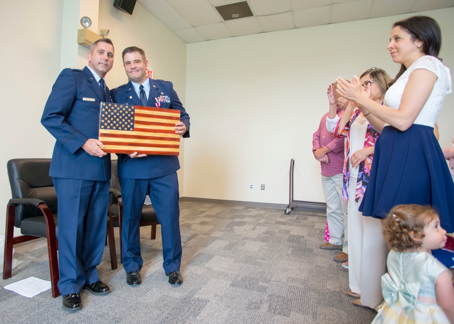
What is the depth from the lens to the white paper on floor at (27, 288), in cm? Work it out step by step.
Edge pixels: (3, 287), (51, 284)
True size parallel to the image plane ~ 32.8 cm
Size in the image = sqrt((51 - 3)**2 + (287 - 284)**2) = 48 px
Focal length ~ 280 px
Depth = focal length * true size / size in the image = 280 * 32.8 / 48 = 191.3 cm
